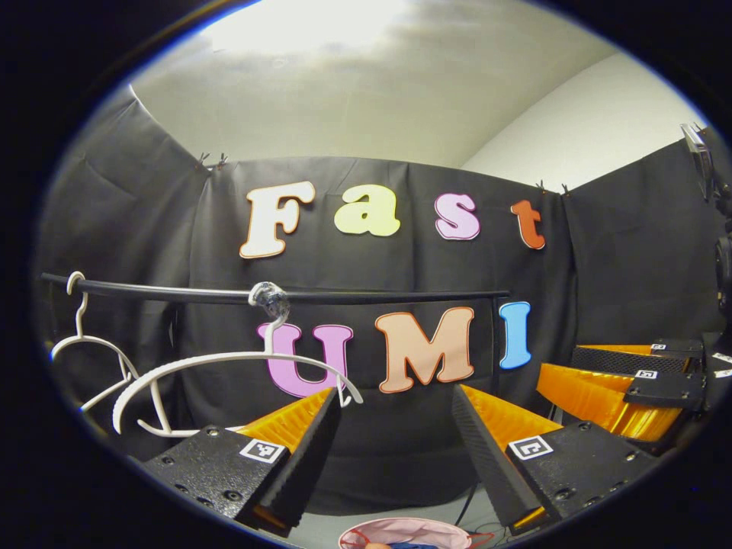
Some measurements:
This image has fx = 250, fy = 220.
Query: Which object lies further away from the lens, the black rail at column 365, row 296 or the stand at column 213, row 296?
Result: the black rail
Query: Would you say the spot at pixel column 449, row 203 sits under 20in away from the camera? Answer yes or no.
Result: no
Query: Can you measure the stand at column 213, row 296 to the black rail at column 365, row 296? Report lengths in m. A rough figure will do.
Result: 0.19m
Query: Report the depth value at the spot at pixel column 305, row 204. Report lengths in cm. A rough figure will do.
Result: 83cm
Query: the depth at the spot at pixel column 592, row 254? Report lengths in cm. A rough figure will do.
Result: 67cm
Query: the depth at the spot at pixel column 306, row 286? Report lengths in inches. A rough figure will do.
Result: 29in
